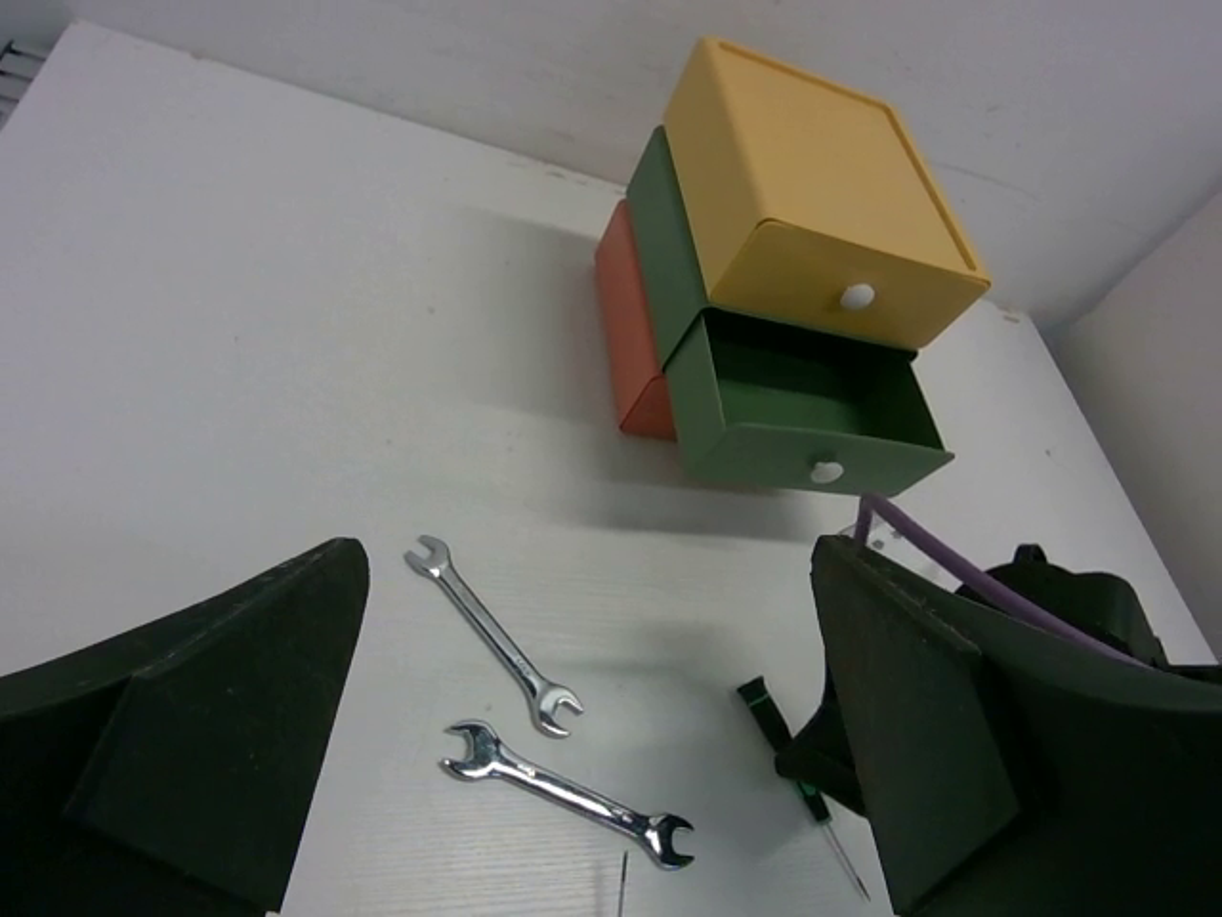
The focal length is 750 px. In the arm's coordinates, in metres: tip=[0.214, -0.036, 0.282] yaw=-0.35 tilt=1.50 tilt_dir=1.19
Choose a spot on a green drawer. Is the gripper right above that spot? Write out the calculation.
Green drawer: pixel (783, 405)
Going straight down, the gripper lands at: (380, 813)
Error right in the picture ≈ 0.236 m
Error up in the picture ≈ 0.286 m
Picture right, in the arm's axes = (cos(yaw), sin(yaw)) = (cos(-0.35), sin(-0.35)) = (0.939, -0.343)
Picture up, in the arm's axes = (-sin(yaw), cos(yaw)) = (0.343, 0.939)
Move = error right · picture right + error up · picture up = 0.236 · (0.939, -0.343) + 0.286 · (0.343, 0.939) = (0.320, 0.188) m
New position = tip + move = (0.214, -0.036) + (0.320, 0.188) = (0.534, 0.152) m
Distance to move = √(0.320² + 0.188²) = 0.371 m
Lined up (within 0.02 m)? 0.371 ≥ 0.02, so no
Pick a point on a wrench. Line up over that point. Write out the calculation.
Wrench: pixel (545, 696)
Going straight down, the gripper lands at: (380, 813)
Error right in the picture ≈ 0.083 m
Error up in the picture ≈ 0.068 m
Picture right, in the arm's axes = (cos(yaw), sin(yaw)) = (cos(-0.35), sin(-0.35)) = (0.939, -0.343)
Picture up, in the arm's axes = (-sin(yaw), cos(yaw)) = (0.343, 0.939)
Move = error right · picture right + error up · picture up = 0.083 · (0.939, -0.343) + 0.068 · (0.343, 0.939) = (0.101, 0.035) m
New position = tip + move = (0.214, -0.036) + (0.101, 0.035) = (0.315, -0.001) m
Distance to move = √(0.101² + 0.035²) = 0.107 m
Lined up to begin with (within 0.02 m)? 0.107 ≥ 0.02, so no
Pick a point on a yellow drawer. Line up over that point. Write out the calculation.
Yellow drawer: pixel (821, 218)
Going straight down, the gripper lands at: (380, 813)
Error right in the picture ≈ 0.175 m
Error up in the picture ≈ 0.302 m
Picture right, in the arm's axes = (cos(yaw), sin(yaw)) = (cos(-0.35), sin(-0.35)) = (0.939, -0.343)
Picture up, in the arm's axes = (-sin(yaw), cos(yaw)) = (0.343, 0.939)
Move = error right · picture right + error up · picture up = 0.175 · (0.939, -0.343) + 0.302 · (0.343, 0.939) = (0.268, 0.224) m
New position = tip + move = (0.214, -0.036) + (0.268, 0.224) = (0.482, 0.188) m
Distance to move = √(0.268² + 0.224²) = 0.349 m
Lined up to begin with (within 0.02 m)? 0.349 ≥ 0.02, so no
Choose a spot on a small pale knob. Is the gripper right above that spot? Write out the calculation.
Small pale knob: pixel (860, 295)
Going straight down, the gripper lands at: (380, 813)
Error right in the picture ≈ 0.225 m
Error up in the picture ≈ 0.292 m
Picture right, in the arm's axes = (cos(yaw), sin(yaw)) = (cos(-0.35), sin(-0.35)) = (0.939, -0.343)
Picture up, in the arm's axes = (-sin(yaw), cos(yaw)) = (0.343, 0.939)
Move = error right · picture right + error up · picture up = 0.225 · (0.939, -0.343) + 0.292 · (0.343, 0.939) = (0.311, 0.197) m
New position = tip + move = (0.214, -0.036) + (0.311, 0.197) = (0.525, 0.161) m
Distance to move = √(0.311² + 0.197²) = 0.368 m
Lined up (within 0.02 m)? 0.368 ≥ 0.02, so no
